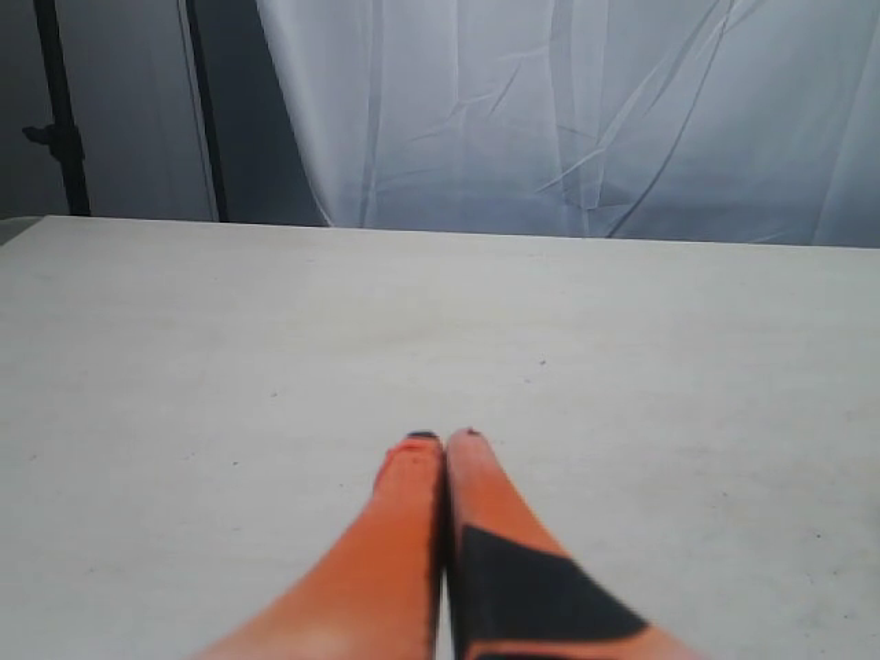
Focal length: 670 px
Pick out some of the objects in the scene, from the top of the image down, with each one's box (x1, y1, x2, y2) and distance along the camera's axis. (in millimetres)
1. translucent plastic sheet: [258, 0, 880, 246]; 718 mm
2. black metal pole: [23, 0, 91, 216]; 699 mm
3. black metal pole: [186, 0, 230, 223]; 1049 mm

